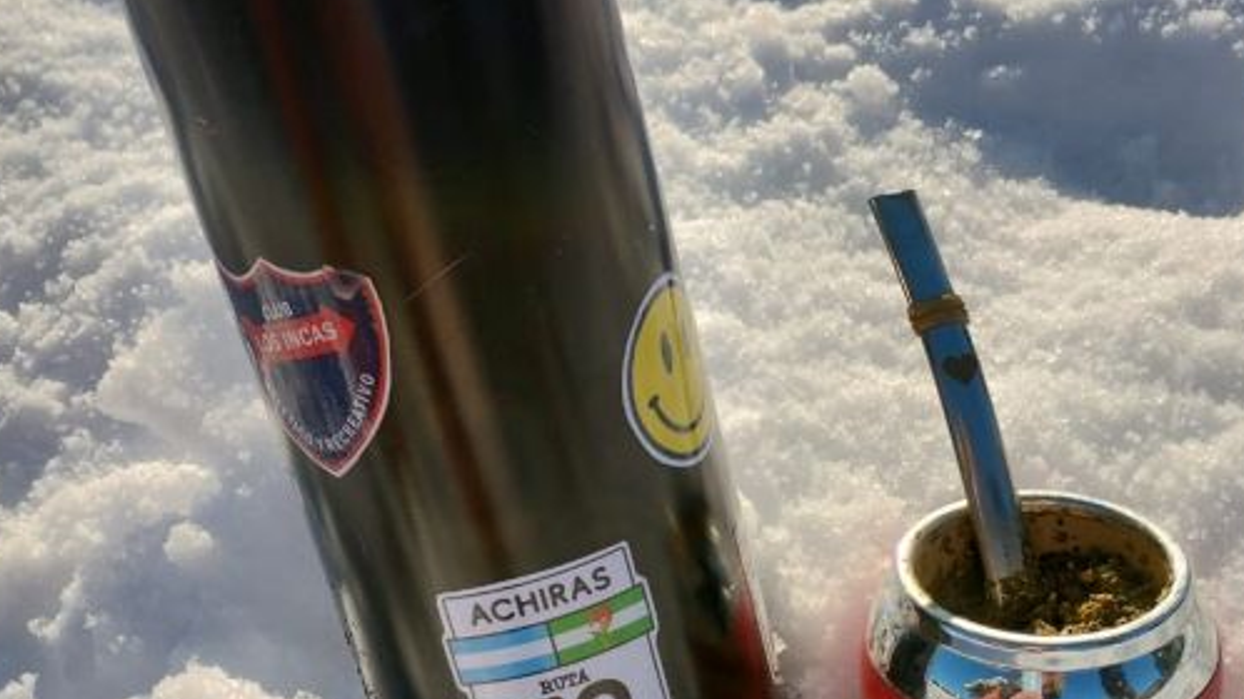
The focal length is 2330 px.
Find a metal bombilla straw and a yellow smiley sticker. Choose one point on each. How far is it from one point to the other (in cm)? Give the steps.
Metal bombilla straw: pixel (960, 395), depth ≈ 58.1 cm
Yellow smiley sticker: pixel (668, 378), depth ≈ 55.4 cm
Offset in the image plane ≈ 7.3 cm
Depth offset = 58.1 - 55.4 = 2.7 cm
Total distance = sqrt(offset in the image plane^2 + depth offset^2) = sqrt(7.3^2 + 2.7^2) = 7.8 cm
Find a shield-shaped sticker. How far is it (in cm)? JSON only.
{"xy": [315, 355], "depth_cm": 52.8}
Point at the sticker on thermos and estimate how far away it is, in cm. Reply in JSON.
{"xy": [563, 670], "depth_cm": 55.2}
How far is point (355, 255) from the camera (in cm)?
51.2
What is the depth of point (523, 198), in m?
0.515
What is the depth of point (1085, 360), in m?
0.705
